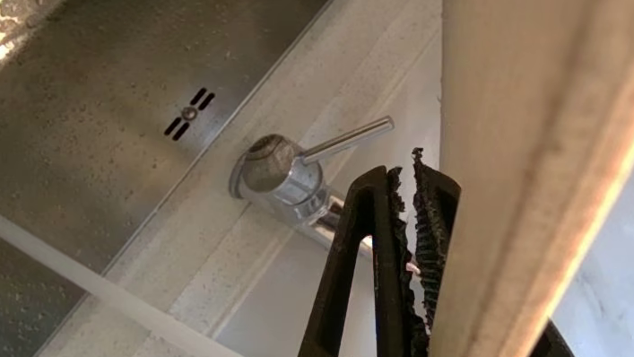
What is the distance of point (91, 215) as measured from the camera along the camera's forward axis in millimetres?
443

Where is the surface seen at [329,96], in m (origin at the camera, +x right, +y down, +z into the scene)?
(0.011, -0.076, 0.542)

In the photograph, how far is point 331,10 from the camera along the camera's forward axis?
50.0 cm

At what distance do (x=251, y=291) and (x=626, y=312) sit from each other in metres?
0.316

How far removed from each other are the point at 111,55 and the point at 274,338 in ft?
0.891

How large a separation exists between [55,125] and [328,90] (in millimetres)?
230

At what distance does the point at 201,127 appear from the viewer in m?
0.466

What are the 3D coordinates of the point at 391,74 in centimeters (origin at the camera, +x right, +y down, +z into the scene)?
(7.2, -10.2, 57.0)

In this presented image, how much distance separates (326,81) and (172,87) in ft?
0.441

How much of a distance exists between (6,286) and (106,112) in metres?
0.150

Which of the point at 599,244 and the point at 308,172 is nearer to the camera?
the point at 308,172

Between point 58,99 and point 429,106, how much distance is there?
0.325 metres

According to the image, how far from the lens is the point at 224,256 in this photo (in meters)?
0.506

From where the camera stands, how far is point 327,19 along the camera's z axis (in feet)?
1.628

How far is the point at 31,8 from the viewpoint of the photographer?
0.502m

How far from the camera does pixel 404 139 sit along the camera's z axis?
0.546 metres

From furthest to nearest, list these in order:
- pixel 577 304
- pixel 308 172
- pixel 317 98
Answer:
pixel 317 98 → pixel 577 304 → pixel 308 172

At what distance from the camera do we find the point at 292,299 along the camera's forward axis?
1.619 feet

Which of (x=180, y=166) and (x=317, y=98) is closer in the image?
(x=180, y=166)

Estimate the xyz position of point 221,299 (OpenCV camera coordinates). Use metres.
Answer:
(-0.082, 0.103, 0.496)

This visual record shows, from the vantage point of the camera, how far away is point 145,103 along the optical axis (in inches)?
18.78

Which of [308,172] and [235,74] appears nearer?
[308,172]

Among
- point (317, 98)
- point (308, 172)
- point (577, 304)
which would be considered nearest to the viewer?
point (308, 172)
